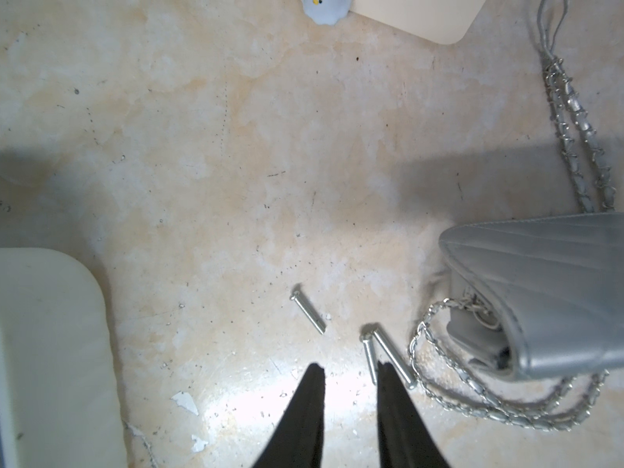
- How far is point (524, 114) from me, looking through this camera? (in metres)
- 0.16 m
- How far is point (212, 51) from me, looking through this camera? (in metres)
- 0.18 m
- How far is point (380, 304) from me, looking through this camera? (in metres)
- 0.18 m
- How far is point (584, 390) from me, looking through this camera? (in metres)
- 0.16 m
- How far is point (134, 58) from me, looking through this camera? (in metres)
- 0.19 m
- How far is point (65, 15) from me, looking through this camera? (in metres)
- 0.19 m
